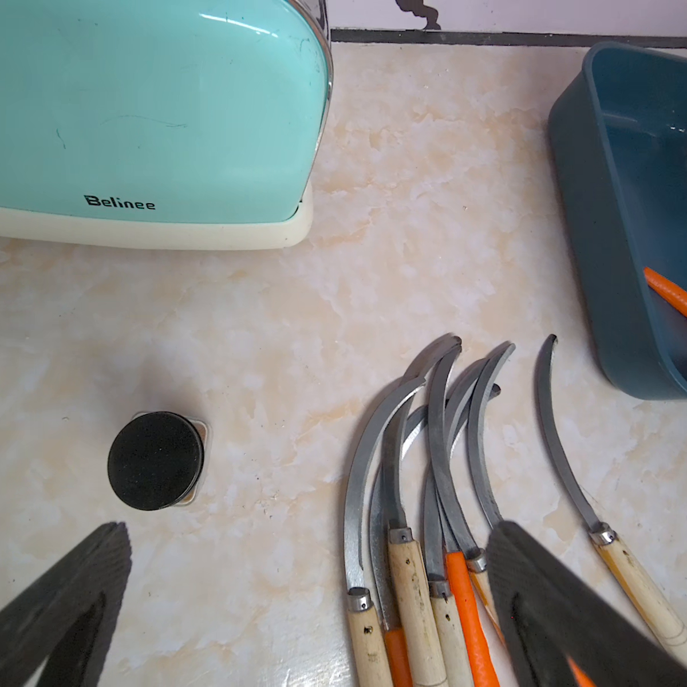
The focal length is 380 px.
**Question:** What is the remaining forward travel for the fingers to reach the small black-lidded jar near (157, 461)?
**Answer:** 72 millimetres

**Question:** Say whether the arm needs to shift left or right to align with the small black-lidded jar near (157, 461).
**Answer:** left

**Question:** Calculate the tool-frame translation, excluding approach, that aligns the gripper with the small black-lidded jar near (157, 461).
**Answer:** 69 millimetres left and 45 millimetres down

